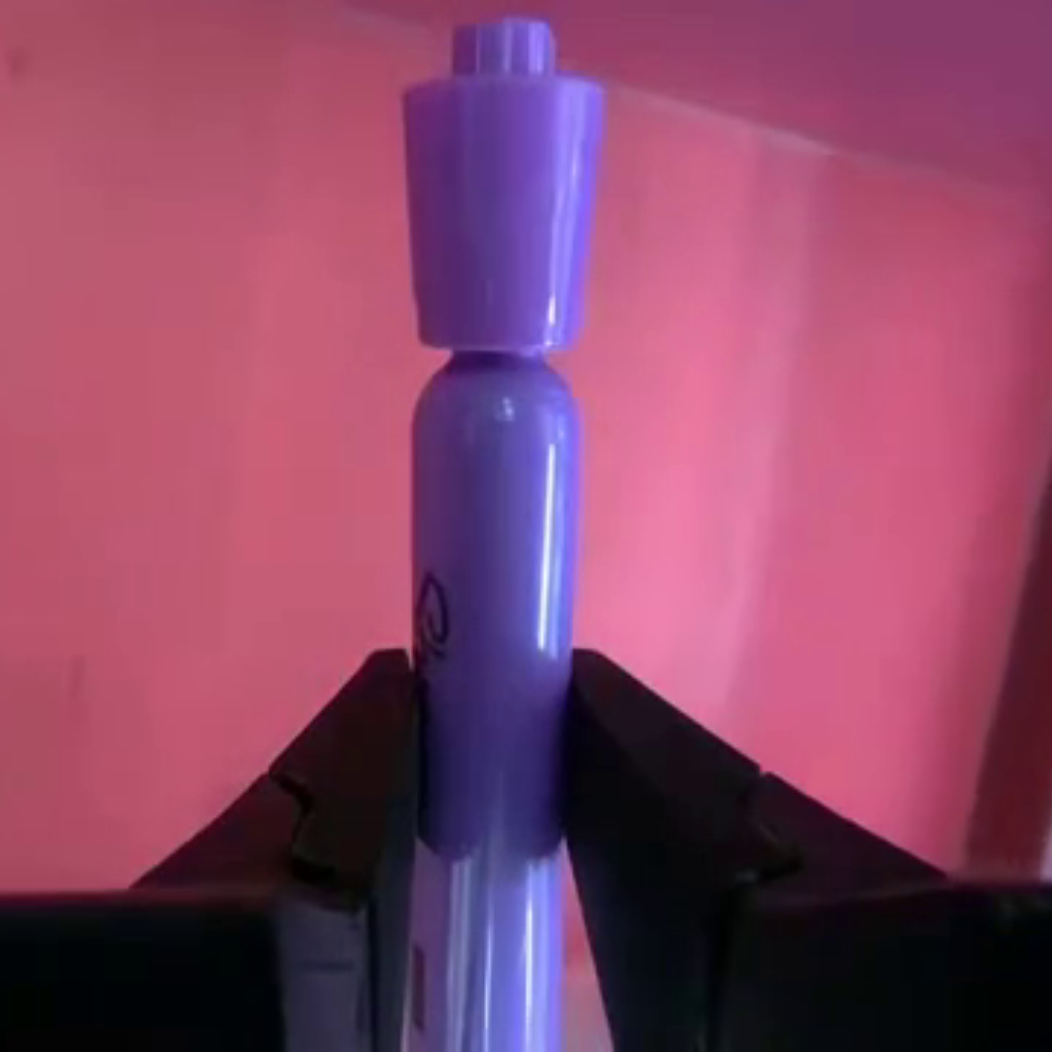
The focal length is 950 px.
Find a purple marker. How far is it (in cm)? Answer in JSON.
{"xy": [507, 118], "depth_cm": 8.1}
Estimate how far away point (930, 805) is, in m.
0.22
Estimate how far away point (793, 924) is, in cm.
5.2
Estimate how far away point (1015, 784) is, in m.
0.21
